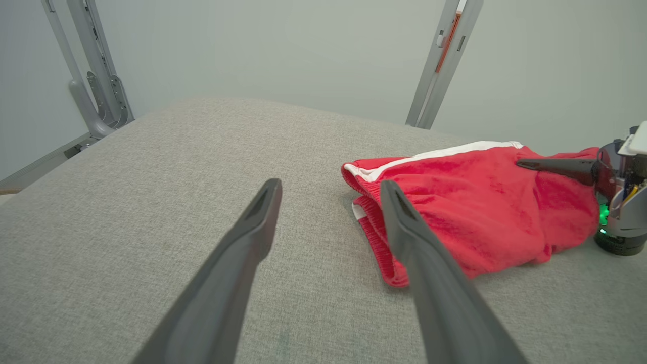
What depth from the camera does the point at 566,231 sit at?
232 millimetres

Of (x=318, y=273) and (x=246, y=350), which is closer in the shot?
(x=246, y=350)

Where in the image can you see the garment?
(480, 212)

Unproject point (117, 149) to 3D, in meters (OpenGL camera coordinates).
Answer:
(-0.264, 0.030, -0.309)

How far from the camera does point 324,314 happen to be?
178 millimetres

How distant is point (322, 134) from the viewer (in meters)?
0.371

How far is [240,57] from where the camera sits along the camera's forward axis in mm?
729

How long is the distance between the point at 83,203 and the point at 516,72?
2.890 ft

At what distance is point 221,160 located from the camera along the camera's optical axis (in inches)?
11.73

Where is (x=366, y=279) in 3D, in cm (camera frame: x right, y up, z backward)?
(3.5, -8.6, -19.9)

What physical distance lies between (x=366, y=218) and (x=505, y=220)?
0.130 meters

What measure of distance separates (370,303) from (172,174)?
0.240m

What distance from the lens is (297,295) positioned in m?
0.186

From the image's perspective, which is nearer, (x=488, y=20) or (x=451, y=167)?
(x=451, y=167)

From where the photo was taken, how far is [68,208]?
226mm

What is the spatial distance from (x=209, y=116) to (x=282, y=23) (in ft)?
1.357

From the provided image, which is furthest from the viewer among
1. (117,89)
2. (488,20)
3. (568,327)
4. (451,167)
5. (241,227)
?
(117,89)

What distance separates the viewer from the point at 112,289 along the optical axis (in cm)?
17.6
